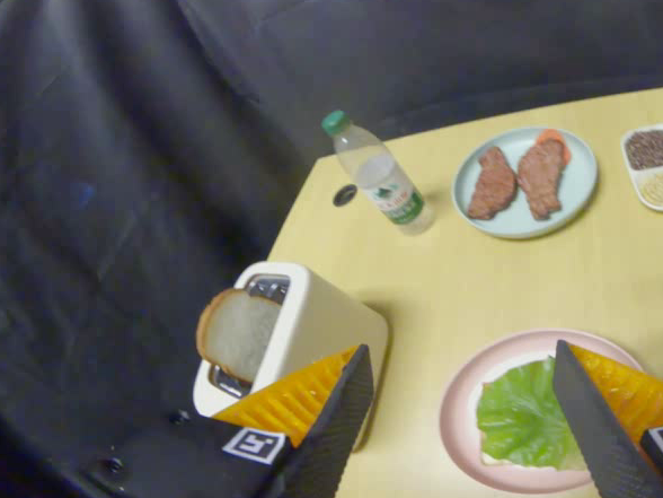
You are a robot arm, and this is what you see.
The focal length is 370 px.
the cream toaster at (317, 316) distance to camera = 36.8 centimetres
depth to the pink plate at (458, 412) = 34.0 centimetres
spatial distance the pink plate at (458, 412) to the spot at (539, 243) = 25.7 centimetres
viewer distance to the leafy greens at (522, 418) = 28.0 centimetres
distance from camera to the spot at (193, 134) = 78.9 centimetres
